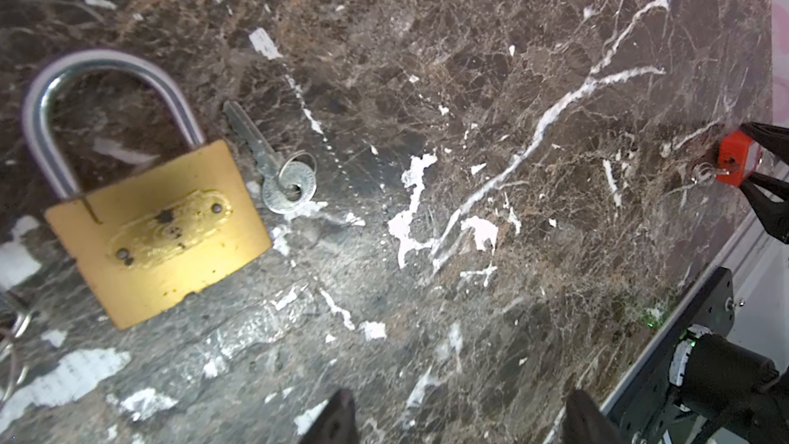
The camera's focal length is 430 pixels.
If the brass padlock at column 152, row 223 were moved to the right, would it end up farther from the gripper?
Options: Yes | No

No

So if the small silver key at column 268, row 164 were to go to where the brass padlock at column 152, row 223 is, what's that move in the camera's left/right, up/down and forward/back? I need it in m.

left 0.020 meters, down 0.017 meters, back 0.032 meters

